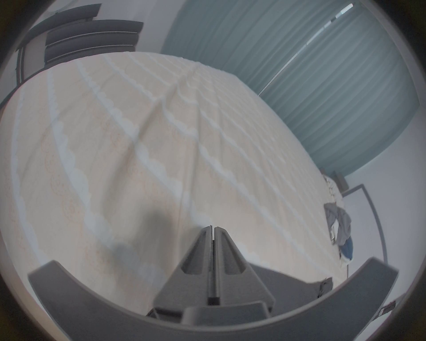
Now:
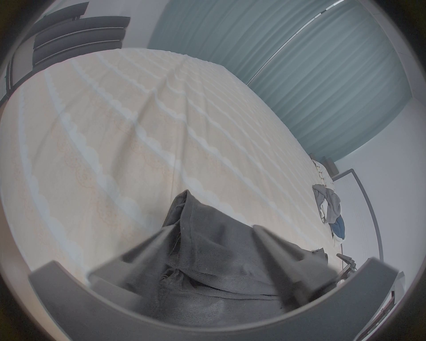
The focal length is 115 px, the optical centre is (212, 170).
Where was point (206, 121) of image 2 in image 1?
[220, 138]
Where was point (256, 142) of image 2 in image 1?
[272, 161]
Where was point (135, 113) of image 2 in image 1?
[137, 126]
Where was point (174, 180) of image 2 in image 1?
[180, 218]
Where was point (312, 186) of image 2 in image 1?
[324, 206]
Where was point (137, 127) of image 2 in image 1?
[137, 146]
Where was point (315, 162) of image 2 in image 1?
[326, 177]
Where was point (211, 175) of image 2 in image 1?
[225, 208]
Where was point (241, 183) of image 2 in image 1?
[258, 214]
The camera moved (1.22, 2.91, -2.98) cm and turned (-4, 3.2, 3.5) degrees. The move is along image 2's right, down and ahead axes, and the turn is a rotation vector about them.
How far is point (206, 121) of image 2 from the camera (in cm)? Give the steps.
In image 1: (220, 138)
Lens distortion: small
With the camera's turn undone = (220, 138) rotated by (4, -3.2, -3.5) degrees = (211, 129)
Disparity in y = 129 - 121 = 8 px, too small to triangulate
Depth ≈ 23.1 cm
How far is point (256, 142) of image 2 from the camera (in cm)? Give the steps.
In image 1: (272, 161)
Lens distortion: too large to triangulate
Depth ≈ 32.2 cm
